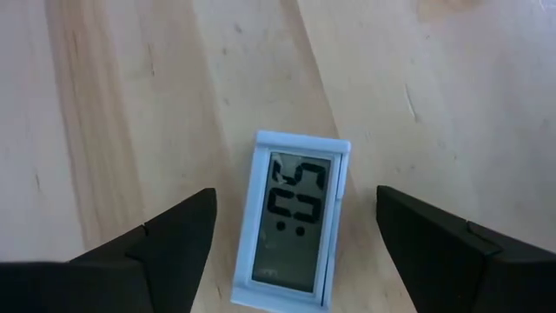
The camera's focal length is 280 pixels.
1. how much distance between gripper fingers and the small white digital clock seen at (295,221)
1.5 cm
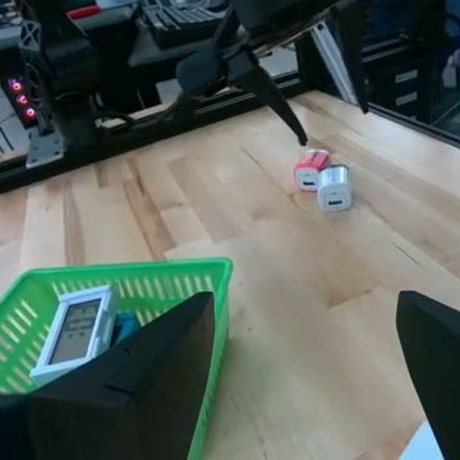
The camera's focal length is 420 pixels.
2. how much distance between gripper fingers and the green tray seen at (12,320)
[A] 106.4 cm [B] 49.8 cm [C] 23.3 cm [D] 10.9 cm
[C] 23.3 cm
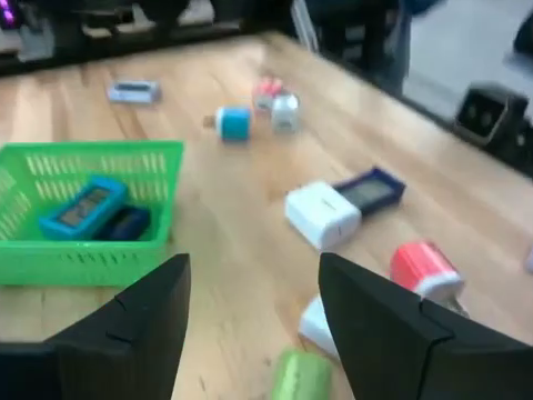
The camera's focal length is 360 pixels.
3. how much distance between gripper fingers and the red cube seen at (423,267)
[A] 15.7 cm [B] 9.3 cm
[A] 15.7 cm
